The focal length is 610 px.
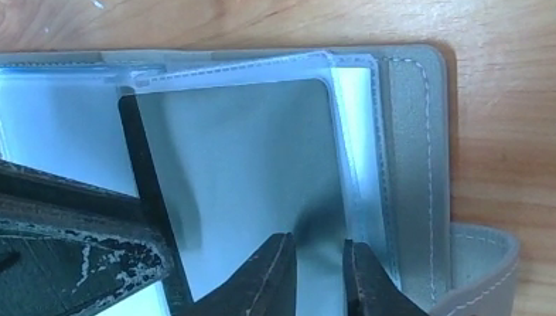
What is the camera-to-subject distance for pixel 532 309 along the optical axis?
13.3cm

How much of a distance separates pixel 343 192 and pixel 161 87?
0.182ft

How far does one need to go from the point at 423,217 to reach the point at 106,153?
0.095 m

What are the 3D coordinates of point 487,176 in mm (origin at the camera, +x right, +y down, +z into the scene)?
(47, 4, 130)

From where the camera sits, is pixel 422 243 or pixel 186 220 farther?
pixel 186 220

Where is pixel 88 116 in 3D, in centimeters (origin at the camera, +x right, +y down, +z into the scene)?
(-5.4, -1.2, 18.1)

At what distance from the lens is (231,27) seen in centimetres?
15.6

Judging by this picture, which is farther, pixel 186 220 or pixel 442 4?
pixel 186 220

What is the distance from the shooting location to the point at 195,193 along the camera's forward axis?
16.6 centimetres

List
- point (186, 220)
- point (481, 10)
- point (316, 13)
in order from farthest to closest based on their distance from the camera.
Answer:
point (186, 220) → point (316, 13) → point (481, 10)

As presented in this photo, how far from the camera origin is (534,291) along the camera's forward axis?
132mm

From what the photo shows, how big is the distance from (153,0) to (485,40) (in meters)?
0.090

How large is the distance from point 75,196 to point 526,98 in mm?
109

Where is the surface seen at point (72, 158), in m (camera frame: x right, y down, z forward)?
(-0.061, 0.000, 0.191)

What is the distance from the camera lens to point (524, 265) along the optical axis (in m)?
0.132

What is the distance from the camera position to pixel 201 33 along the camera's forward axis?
162 mm

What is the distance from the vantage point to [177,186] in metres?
0.169

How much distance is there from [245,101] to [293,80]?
1.5cm

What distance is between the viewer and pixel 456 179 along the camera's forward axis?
0.135 metres

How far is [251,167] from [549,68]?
0.244ft

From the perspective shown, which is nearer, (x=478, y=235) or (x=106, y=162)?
(x=478, y=235)

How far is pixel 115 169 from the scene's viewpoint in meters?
0.182

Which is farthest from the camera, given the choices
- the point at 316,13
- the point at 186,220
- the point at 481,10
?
the point at 186,220
